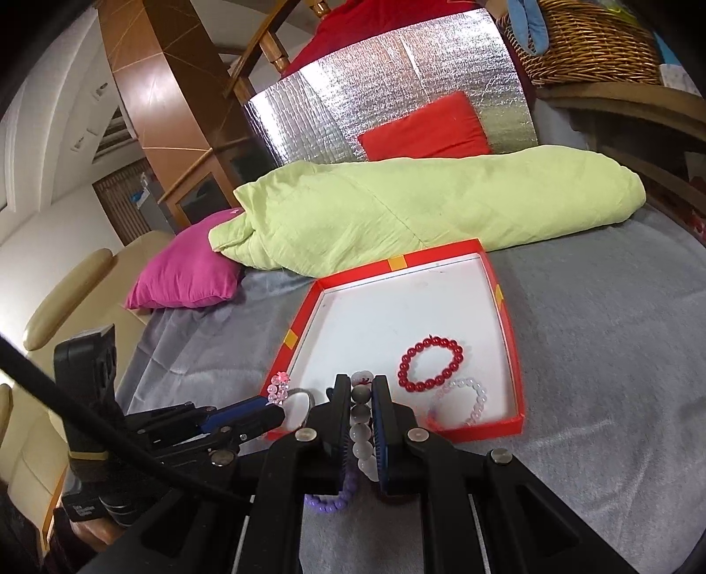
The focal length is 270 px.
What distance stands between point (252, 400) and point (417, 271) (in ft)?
0.948

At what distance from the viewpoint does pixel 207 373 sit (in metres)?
0.434

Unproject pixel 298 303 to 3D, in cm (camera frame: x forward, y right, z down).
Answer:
(49.4, -11.0, -1.5)

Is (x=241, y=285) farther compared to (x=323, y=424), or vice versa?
(x=241, y=285)

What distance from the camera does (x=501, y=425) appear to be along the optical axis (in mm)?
160

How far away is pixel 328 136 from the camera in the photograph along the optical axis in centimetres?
86.2

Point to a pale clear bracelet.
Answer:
(478, 398)

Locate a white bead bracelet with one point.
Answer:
(362,435)

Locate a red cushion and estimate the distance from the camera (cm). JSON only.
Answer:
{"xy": [423, 128], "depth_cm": 71.3}

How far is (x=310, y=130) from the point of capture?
856 mm

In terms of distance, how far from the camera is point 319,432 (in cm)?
8.6

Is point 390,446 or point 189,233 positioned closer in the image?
point 390,446

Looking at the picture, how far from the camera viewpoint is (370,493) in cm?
18.3

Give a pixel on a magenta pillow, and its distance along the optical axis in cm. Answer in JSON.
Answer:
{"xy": [185, 274], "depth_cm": 59.8}

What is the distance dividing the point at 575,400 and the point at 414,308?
216 millimetres

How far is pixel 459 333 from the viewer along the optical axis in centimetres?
27.1

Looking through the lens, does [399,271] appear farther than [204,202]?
No

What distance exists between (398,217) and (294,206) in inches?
7.62

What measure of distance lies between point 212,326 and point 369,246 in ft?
1.459

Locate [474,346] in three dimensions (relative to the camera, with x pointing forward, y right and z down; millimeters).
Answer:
(249, 115, 34)

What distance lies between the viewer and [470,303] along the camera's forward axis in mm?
294
